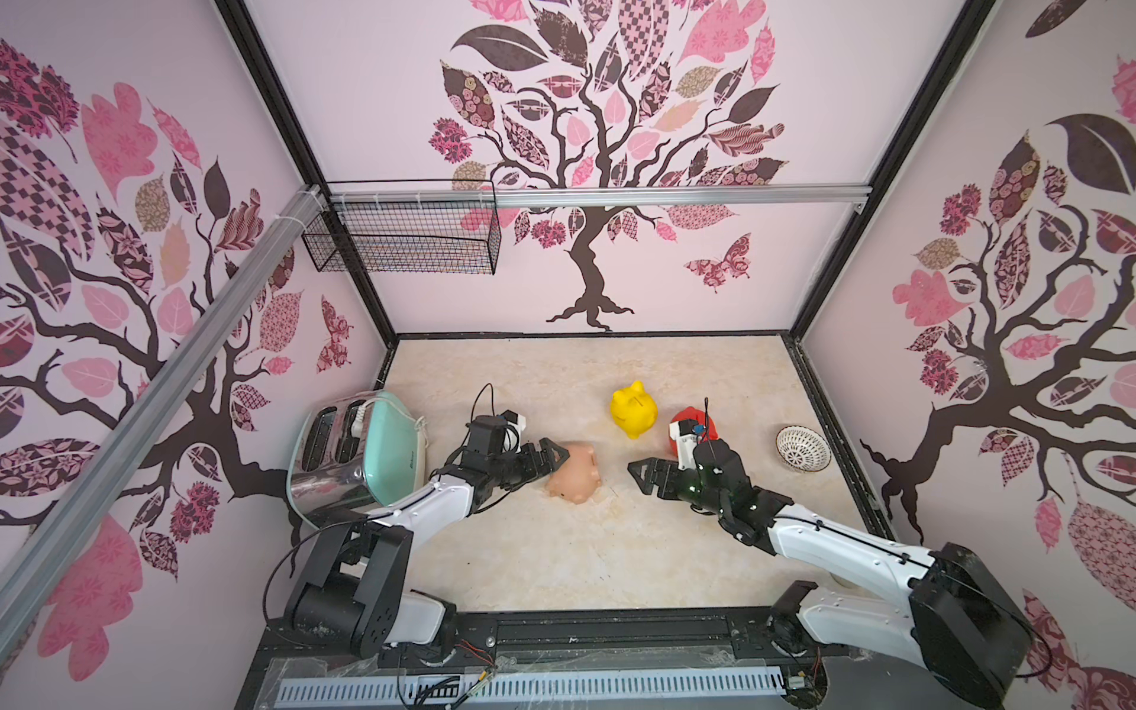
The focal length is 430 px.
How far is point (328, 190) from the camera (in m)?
0.921
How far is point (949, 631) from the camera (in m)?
0.409
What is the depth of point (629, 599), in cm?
80.1
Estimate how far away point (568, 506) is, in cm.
90.2
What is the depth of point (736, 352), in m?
1.205
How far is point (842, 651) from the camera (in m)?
0.738
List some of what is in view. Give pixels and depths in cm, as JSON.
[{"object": "white sink strainer", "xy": [804, 448], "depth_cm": 97.7}, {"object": "black wire basket", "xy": [388, 239], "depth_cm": 123.3}, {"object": "black base rail", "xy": [722, 643], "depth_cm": 75.5}]
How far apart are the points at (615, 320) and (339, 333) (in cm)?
71.5
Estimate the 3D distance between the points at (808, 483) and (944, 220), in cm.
57.2
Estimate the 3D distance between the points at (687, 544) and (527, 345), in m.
0.665
